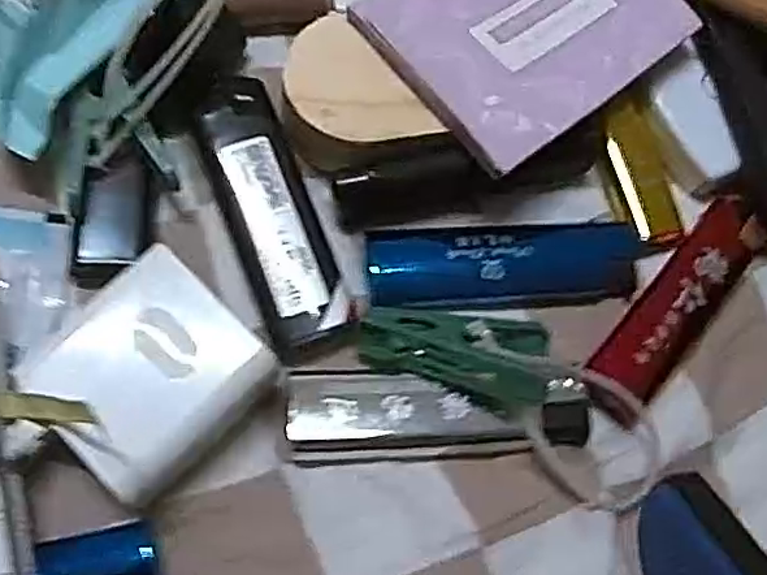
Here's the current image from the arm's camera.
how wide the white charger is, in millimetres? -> around 50 mm
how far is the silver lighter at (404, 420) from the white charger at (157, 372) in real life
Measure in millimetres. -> around 62 mm
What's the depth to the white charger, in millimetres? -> around 181 mm
